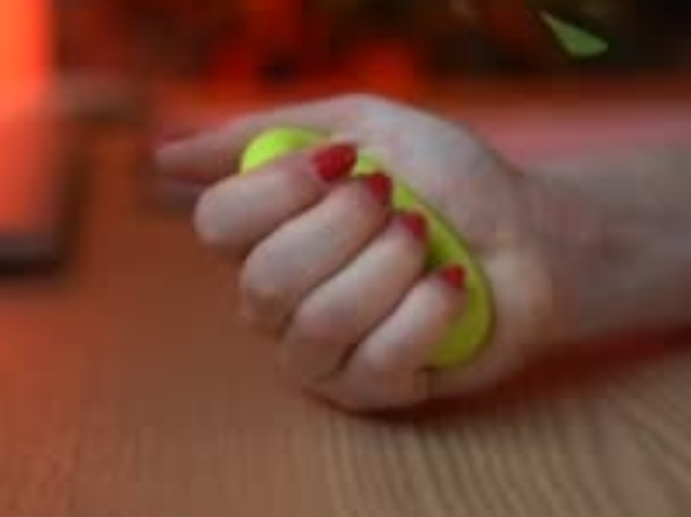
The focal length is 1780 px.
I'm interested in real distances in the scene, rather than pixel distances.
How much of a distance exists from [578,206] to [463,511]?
0.68ft

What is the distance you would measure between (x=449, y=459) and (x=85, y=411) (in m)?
0.14

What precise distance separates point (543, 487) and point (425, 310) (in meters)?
0.08

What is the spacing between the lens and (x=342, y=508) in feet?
1.77

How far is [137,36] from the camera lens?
187cm

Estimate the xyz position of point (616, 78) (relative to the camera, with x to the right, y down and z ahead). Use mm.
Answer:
(313, -208, 2052)

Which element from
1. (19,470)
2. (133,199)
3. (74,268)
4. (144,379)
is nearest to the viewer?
(19,470)

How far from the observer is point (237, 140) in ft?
2.11

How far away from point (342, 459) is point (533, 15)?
3.31ft

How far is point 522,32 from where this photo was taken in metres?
1.59

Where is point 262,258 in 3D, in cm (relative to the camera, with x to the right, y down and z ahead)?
(-3, 0, 61)

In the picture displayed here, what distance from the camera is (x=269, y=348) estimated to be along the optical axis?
0.74m

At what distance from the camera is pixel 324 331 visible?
2.00ft

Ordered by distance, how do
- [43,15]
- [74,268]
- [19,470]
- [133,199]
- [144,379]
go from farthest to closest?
1. [43,15]
2. [133,199]
3. [74,268]
4. [144,379]
5. [19,470]

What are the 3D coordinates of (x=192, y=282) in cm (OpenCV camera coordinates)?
(-8, 1, 89)

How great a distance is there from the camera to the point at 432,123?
0.67 metres

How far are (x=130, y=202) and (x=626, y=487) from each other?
2.04 feet

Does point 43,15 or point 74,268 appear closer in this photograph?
point 74,268

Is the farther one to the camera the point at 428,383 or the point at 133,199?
the point at 133,199

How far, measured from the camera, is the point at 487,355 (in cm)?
64

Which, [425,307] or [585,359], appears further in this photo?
[585,359]

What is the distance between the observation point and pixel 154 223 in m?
1.05

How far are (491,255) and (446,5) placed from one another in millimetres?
1094
